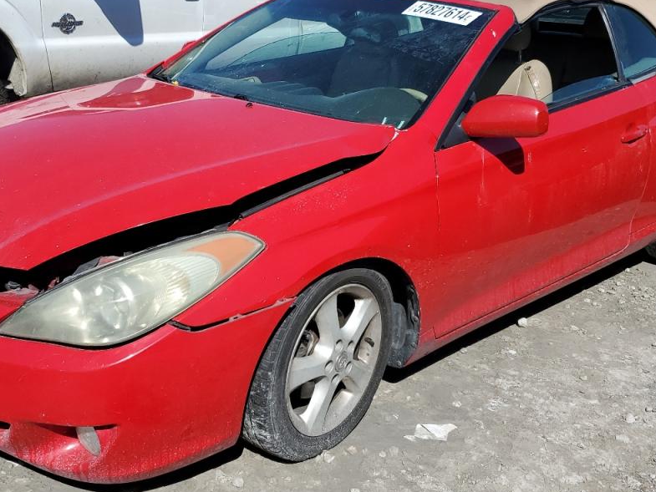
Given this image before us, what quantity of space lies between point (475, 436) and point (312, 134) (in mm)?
1280

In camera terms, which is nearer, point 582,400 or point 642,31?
point 582,400

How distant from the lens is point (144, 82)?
3.92 metres

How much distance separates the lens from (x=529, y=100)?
3.14 metres

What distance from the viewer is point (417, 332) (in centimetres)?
321

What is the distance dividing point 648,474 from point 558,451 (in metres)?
0.31

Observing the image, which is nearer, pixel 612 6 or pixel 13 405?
pixel 13 405

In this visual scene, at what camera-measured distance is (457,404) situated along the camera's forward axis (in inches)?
137

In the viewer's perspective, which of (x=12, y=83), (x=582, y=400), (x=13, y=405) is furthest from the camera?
(x=12, y=83)

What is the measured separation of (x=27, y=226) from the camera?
98.0 inches

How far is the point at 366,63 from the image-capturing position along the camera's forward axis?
3.55m

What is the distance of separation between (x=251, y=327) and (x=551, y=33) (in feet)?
7.11

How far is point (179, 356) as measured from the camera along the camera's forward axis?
2411 mm

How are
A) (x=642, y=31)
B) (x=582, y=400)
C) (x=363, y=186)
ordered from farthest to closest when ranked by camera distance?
(x=642, y=31), (x=582, y=400), (x=363, y=186)

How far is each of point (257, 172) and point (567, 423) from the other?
163 cm

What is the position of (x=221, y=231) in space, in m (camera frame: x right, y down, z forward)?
(-0.32, -0.04, 2.61)

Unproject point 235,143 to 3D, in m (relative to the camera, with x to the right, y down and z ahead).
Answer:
(-0.32, -0.35, 2.93)

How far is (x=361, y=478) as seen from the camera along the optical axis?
9.73 feet

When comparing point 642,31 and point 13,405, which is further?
point 642,31

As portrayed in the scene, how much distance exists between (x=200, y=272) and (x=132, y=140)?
71cm

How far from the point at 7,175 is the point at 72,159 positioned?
21 centimetres

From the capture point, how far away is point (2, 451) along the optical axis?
259 cm

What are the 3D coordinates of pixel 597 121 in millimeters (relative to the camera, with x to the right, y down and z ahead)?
(1162, -539, 3771)
